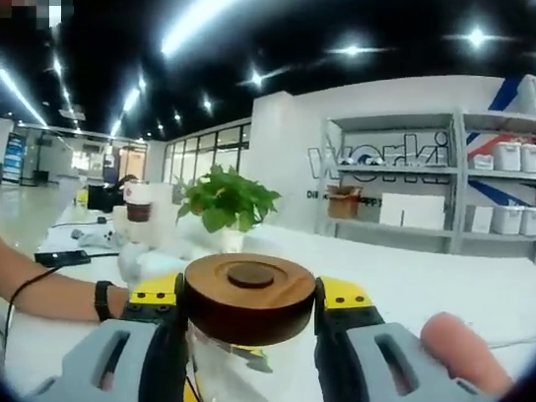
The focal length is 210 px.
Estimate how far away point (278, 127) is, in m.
3.228
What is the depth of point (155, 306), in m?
0.065
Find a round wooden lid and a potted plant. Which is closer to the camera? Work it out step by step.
Round wooden lid: at (245, 299), depth ≈ 8.1 cm
Potted plant: at (233, 203), depth ≈ 70.2 cm
Comparison: 8.1 < 70.2
Answer: round wooden lid
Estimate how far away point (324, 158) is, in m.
2.266
